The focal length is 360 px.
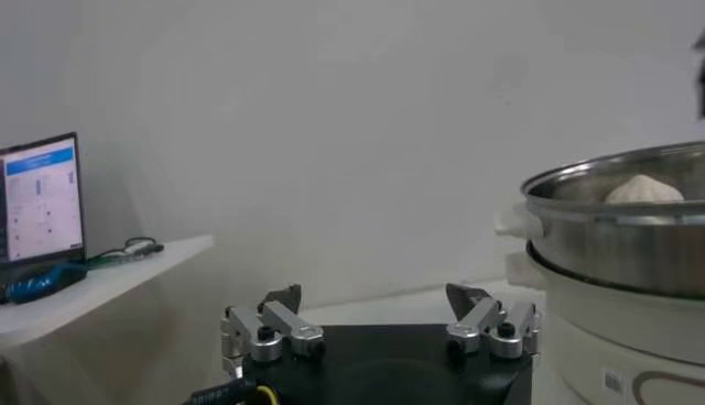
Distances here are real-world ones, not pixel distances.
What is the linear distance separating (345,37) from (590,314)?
1.915 feet

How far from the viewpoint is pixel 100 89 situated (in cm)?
75.8

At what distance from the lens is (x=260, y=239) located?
76.6 cm

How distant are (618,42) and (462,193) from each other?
1.173 feet

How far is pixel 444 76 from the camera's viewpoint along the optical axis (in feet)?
2.147

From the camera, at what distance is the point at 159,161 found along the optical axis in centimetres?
76.7

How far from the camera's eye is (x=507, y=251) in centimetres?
69.4

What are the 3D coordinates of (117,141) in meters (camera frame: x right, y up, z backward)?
(-0.515, 0.139, -0.774)

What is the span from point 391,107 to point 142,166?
54.5 cm

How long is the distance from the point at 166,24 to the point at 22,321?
1.957 ft

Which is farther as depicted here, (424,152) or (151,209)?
(151,209)

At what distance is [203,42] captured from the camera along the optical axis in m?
0.709

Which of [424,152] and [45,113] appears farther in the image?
[45,113]

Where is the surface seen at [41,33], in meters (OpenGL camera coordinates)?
(-0.664, 0.363, -0.757)

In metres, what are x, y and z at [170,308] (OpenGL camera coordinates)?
(-0.429, -0.237, -0.830)

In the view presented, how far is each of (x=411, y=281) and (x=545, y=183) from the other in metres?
0.358

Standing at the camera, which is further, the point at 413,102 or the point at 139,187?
the point at 139,187

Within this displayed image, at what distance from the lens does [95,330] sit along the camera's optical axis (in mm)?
872

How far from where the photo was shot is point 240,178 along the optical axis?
2.452ft

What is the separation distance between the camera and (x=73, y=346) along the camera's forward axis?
89.1cm

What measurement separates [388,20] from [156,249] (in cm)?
56.8
